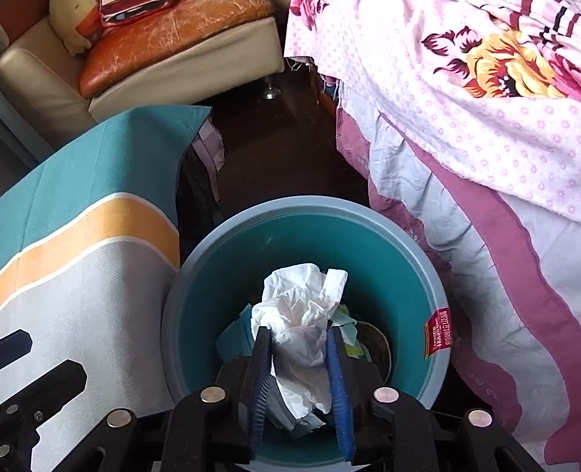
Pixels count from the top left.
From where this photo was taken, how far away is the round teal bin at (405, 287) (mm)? The depth is 265 mm.
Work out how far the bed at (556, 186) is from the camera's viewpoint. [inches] I'd estimate 5.8 in.
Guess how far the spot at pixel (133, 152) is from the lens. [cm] Somewhere near 29.9 cm.
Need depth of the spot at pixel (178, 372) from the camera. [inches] It's about 8.6 in away.
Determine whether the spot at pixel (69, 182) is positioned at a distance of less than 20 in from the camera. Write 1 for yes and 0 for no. 1
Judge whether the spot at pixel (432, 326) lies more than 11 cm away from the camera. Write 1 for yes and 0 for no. 1
